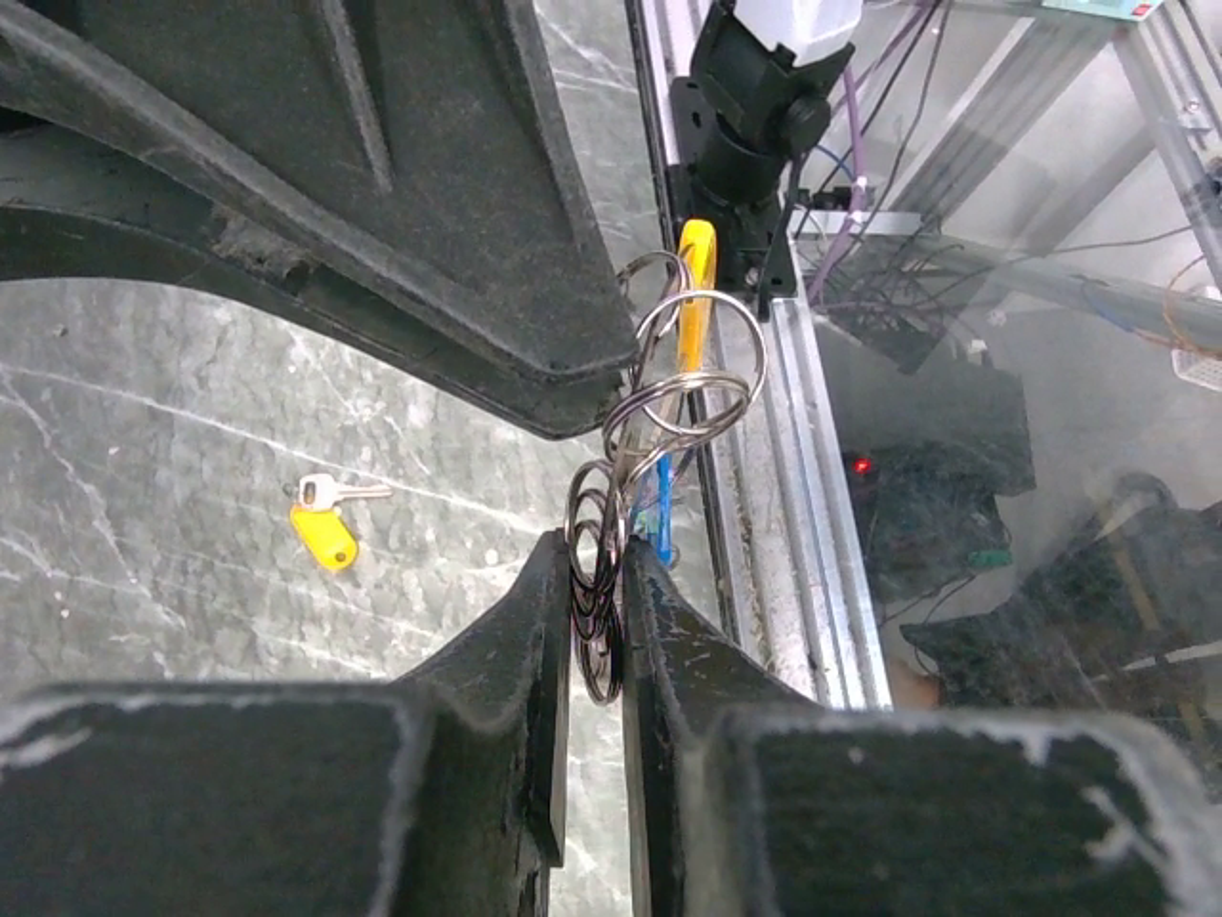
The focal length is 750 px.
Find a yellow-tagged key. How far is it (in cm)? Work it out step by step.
Position in the image: (325, 533)
Edge pixels: (309, 511), (346, 567)
Apparent size = sqrt((346 - 309)^2 + (567 - 511)^2) = 67 px
Actual size: about 4.0 cm
Depth = focal length * actual size / apparent size = 750 * 4.0 / 67 = 44.8 cm
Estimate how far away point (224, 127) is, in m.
0.091
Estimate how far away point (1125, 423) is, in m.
0.569
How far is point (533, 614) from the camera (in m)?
0.101
